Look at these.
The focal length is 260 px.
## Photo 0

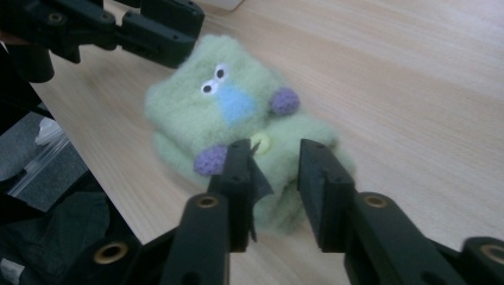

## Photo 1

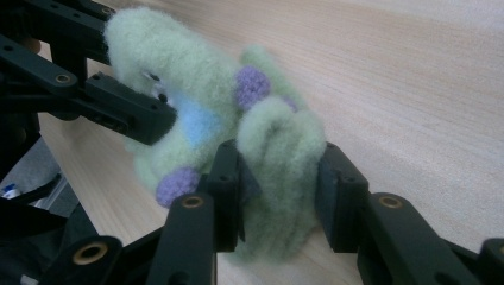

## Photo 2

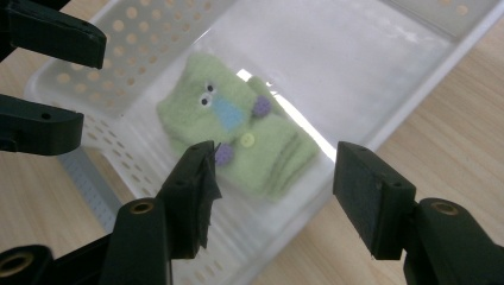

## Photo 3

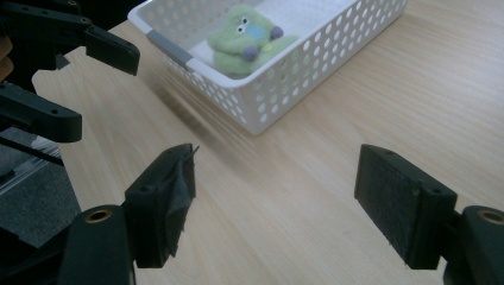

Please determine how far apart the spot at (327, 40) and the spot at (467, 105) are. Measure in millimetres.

Approx. 143 millimetres.

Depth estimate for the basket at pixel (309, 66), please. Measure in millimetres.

Approx. 247 millimetres.

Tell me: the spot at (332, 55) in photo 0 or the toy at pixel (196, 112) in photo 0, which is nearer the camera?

The toy at pixel (196, 112) in photo 0.

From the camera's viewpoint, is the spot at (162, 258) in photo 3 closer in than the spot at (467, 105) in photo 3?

Yes.

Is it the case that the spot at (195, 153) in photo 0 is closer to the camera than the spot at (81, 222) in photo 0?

Yes.

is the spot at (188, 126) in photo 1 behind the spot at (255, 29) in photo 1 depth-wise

No.

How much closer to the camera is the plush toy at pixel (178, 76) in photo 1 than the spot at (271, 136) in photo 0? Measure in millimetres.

25 millimetres.

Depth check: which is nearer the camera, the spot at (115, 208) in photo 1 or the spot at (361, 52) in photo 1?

The spot at (361, 52) in photo 1.

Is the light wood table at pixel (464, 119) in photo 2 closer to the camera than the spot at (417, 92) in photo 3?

Yes.

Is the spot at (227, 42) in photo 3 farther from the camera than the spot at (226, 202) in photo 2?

Yes.

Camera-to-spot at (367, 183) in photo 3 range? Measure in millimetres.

Approx. 94 millimetres.

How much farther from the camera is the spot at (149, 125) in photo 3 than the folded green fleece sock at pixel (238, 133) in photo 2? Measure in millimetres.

119 millimetres.

